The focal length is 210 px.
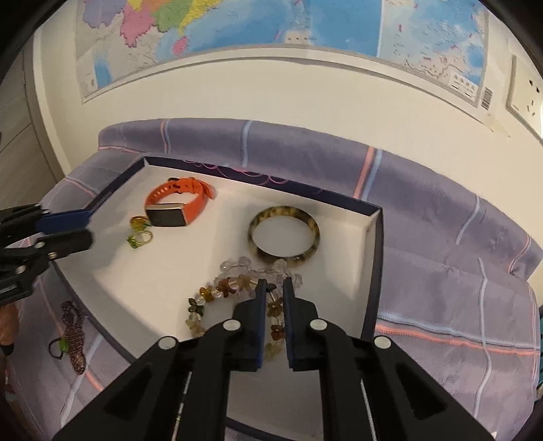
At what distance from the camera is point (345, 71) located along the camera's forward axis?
0.169 meters

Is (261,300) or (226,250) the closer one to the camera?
(261,300)

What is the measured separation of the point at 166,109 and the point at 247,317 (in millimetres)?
383

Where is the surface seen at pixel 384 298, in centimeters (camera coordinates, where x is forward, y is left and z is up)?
(14.4, -8.9, -5.0)

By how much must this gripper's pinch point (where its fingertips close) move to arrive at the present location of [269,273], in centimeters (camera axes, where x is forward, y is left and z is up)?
(1.7, 0.4, 0.9)

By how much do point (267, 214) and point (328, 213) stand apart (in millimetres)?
56

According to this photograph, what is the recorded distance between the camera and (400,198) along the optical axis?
0.736ft

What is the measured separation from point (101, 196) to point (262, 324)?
0.246 meters

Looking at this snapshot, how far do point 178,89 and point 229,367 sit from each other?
37.7 centimetres

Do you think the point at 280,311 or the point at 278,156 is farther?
the point at 278,156

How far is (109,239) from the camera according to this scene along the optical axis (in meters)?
0.177

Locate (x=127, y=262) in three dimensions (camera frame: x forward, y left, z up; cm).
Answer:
(16.1, 13.7, -2.6)

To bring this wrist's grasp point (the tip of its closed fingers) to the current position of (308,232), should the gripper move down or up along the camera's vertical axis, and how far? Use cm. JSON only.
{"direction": "up", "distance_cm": 3.8}

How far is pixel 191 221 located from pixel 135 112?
36.1 centimetres

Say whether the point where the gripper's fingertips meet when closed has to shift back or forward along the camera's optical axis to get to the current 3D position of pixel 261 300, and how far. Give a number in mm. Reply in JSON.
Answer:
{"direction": "back", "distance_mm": 28}

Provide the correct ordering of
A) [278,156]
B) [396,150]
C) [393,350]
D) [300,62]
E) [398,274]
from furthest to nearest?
[278,156]
[396,150]
[300,62]
[398,274]
[393,350]

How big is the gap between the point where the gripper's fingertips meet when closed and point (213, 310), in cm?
4.8

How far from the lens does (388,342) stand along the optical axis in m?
0.066

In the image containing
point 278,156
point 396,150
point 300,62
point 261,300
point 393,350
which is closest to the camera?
point 393,350

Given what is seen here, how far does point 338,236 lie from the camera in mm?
181

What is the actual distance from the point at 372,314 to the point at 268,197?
0.141 metres

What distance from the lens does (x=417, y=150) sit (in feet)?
0.638

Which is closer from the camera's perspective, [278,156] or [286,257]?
[286,257]

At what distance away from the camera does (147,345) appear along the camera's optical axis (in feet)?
0.380

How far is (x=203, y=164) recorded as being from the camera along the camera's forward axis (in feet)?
0.685

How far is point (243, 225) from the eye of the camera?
189 millimetres

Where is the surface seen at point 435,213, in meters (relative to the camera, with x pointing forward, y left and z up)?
(0.211, -0.213, 0.028)
